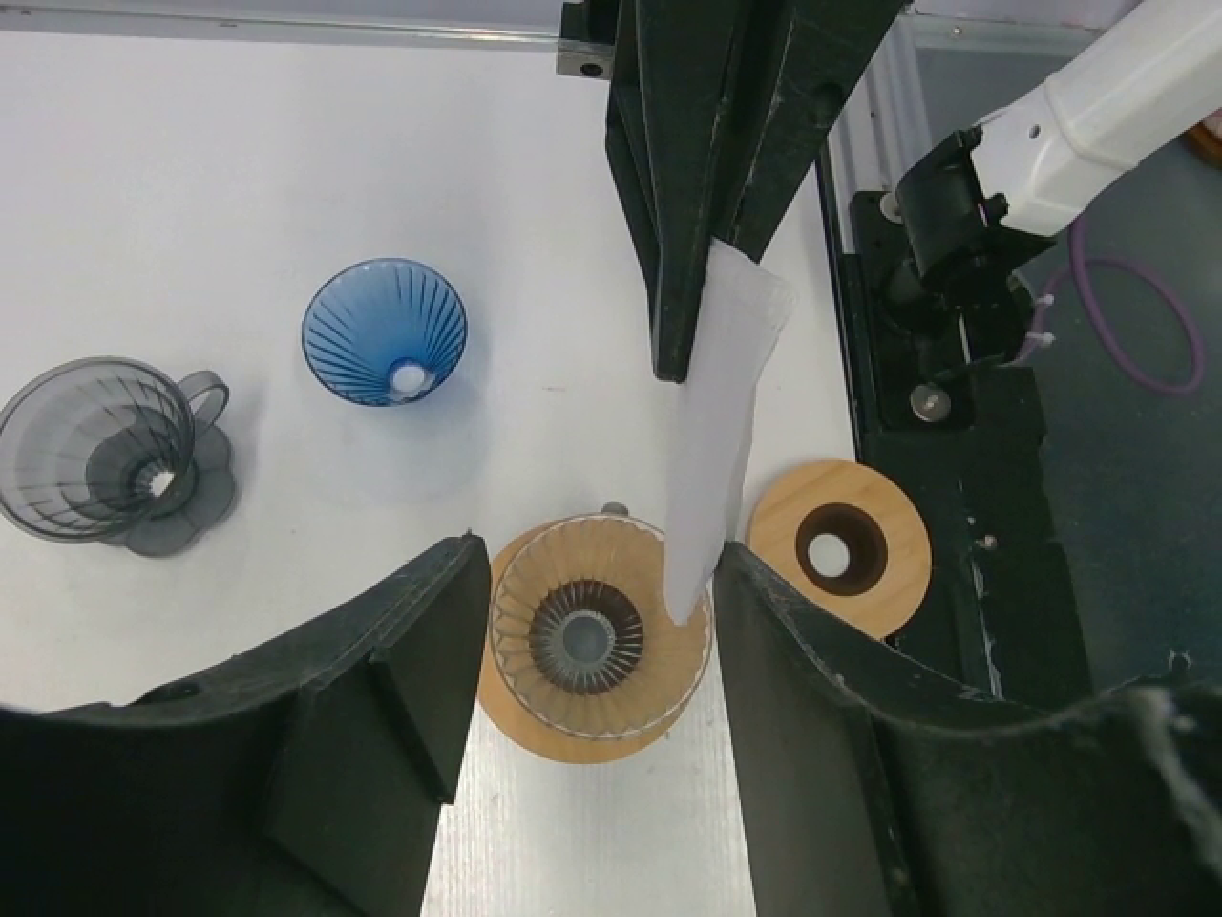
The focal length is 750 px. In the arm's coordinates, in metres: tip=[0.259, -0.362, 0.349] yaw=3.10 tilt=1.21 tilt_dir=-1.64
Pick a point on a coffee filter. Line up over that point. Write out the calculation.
Coffee filter: pixel (711, 449)
Spot straight below the gripper: (573, 643)
Offset right in the picture: about 0.028 m
Offset up in the picture: about 0.028 m
Picture right, in the arm's axes = (cos(yaw), sin(yaw)) = (cos(3.10), sin(3.10)) = (-0.999, 0.042)
Picture up, in the arm's axes = (-sin(yaw), cos(yaw)) = (-0.042, -0.999)
Move = offset right * picture right + offset up * picture up = 0.028 * (-0.999, 0.042) + 0.028 * (-0.042, -0.999) = (-0.029, -0.027) m
Goal = tip + move = (0.259, -0.362) + (-0.029, -0.027) = (0.230, -0.389) m
Length of the move = sqrt((-0.029)^2 + (-0.027)^2) = 0.040 m
Already lined up (within 0.02 m)? 0.040 >= 0.02, so no
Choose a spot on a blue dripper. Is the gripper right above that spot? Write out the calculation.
Blue dripper: pixel (384, 331)
Spot straight below the gripper: (573, 643)
Offset right in the picture: about -0.127 m
Offset up in the picture: about 0.199 m
Picture right, in the arm's axes = (cos(yaw), sin(yaw)) = (cos(3.10), sin(3.10)) = (-0.999, 0.042)
Picture up, in the arm's axes = (-sin(yaw), cos(yaw)) = (-0.042, -0.999)
Move = offset right * picture right + offset up * picture up = -0.127 * (-0.999, 0.042) + 0.199 * (-0.042, -0.999) = (0.119, -0.204) m
Goal = tip + move = (0.259, -0.362) + (0.119, -0.204) = (0.378, -0.566) m
Length of the move = sqrt(0.119^2 + (-0.204)^2) = 0.236 m
Lined up (within 0.02 m)? 0.236 >= 0.02, so no
